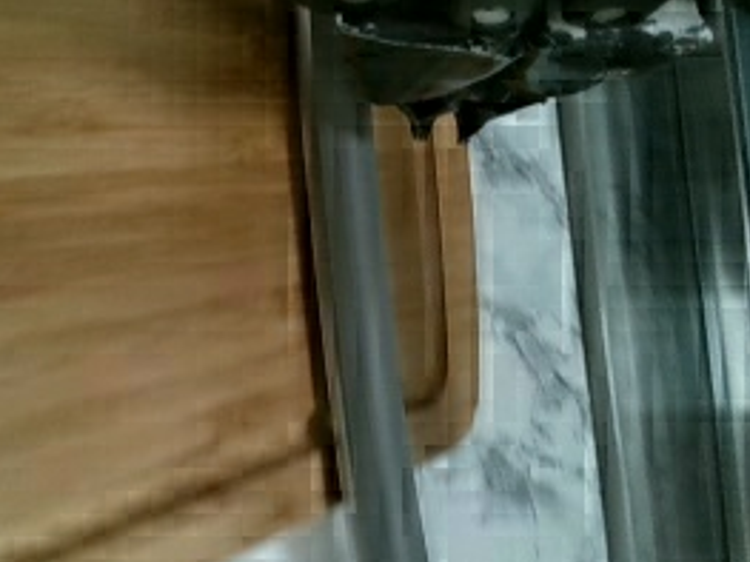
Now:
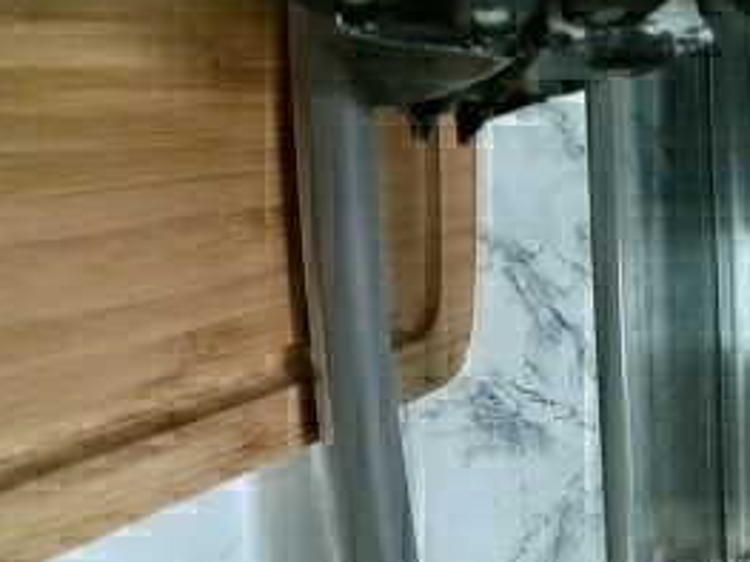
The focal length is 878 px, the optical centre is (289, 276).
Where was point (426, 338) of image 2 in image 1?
[433, 405]
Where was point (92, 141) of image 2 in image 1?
[140, 234]
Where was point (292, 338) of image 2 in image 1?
[313, 405]
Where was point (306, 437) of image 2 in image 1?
[329, 505]
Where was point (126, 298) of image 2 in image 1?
[171, 375]
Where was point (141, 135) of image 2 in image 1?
[181, 228]
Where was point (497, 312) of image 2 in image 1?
[501, 379]
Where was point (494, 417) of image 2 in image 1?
[506, 482]
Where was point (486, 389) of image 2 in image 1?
[496, 453]
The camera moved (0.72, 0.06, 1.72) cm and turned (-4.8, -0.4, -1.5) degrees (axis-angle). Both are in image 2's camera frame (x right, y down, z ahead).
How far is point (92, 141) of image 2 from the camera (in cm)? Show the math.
In image 1: (140, 234)
Lens distortion: small
Corrected for the turn = (140, 234) rotated by (4.8, 0.4, 1.5) degrees = (147, 156)
Disparity in x = 147 - 92 = 55 px
Pixels from centre = 147 - 289 = -142 px
Depth = (focal length · move right - pixels from centre · move ahead) / disparity = (878 · 0.72 - (-142) · 1.72) / 55 = (632.16 - (-244.24)) / 55 = 876.4 / 55 = 15.9 cm
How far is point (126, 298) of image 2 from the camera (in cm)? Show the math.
In image 1: (171, 375)
Lens distortion: small
Corrected for the turn = (171, 375) rotated by (4.8, 0.4, 1.5) degrees = (176, 298)
Disparity in x = 176 - 126 = 50 px
Pixels from centre = 176 - 289 = -113 px
Depth = (focal length · move right - pixels from centre · move ahead) / disparity = (878 · 0.72 - (-113) · 1.72) / 50 = (632.16 - (-194.36)) / 50 = 826.52 / 50 = 16.5 cm
